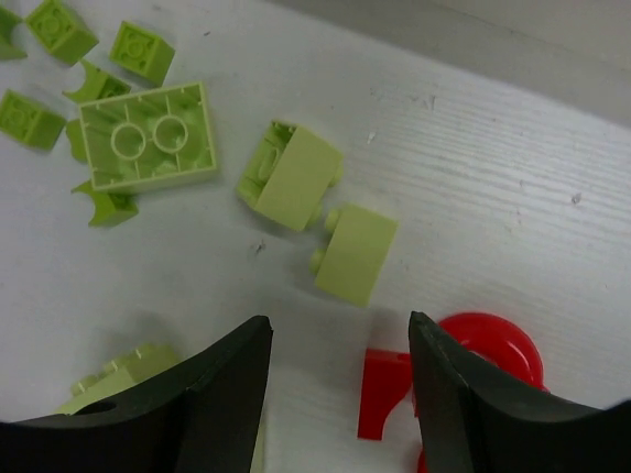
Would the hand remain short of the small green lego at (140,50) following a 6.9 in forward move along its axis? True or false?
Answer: False
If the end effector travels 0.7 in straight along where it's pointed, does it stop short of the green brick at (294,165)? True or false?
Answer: True
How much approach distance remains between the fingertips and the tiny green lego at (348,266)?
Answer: 0.5 in
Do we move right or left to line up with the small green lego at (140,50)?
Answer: Left
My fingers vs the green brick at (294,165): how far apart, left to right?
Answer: Left 0.6 in
